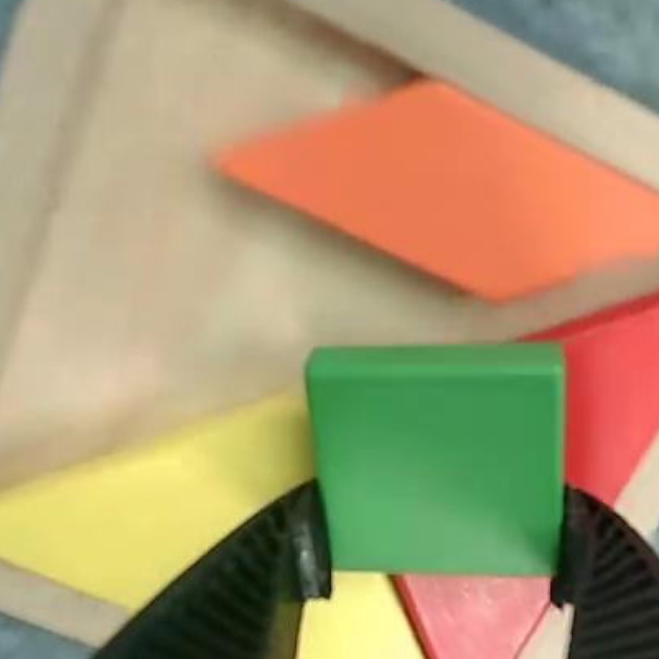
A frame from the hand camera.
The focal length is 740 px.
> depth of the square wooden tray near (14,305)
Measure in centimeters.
Looks like 11.9 centimeters.
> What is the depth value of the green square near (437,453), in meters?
0.104 meters or so.
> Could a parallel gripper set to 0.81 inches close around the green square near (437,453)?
No.
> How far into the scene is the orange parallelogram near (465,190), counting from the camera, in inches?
I'd estimate 4.2 inches.
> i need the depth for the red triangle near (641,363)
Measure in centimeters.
Its depth is about 11.5 centimeters.
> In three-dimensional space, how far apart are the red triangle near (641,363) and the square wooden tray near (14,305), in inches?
That's roughly 3.9 inches.
